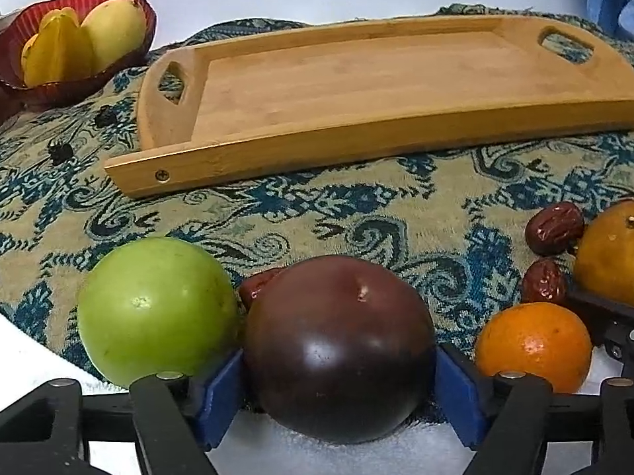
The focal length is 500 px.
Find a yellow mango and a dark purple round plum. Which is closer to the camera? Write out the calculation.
Yellow mango: at (115, 24), depth: about 47.1 cm
Dark purple round plum: at (340, 348), depth: about 12.8 cm
Compare the depths: 12.8 < 47.1
Answer: dark purple round plum
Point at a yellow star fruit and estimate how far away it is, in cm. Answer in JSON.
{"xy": [62, 46], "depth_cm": 43.2}
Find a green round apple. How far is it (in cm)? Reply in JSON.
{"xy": [157, 312], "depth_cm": 14.5}
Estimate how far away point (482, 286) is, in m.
0.21
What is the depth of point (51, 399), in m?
0.08
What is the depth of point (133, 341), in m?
0.14
